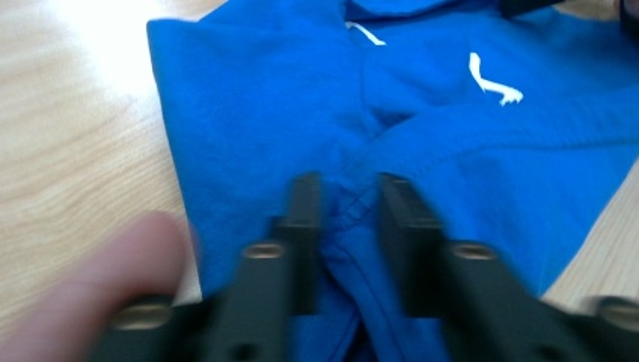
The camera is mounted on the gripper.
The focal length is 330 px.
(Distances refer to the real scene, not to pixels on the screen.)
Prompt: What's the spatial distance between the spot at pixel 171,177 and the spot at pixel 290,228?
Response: ~3.4 in.

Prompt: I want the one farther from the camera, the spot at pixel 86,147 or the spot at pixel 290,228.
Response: The spot at pixel 86,147.

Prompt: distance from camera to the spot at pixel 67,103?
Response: ~6.1 in.

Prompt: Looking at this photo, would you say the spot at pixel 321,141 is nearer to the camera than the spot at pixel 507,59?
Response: Yes.

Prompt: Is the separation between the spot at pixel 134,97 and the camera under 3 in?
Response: No.

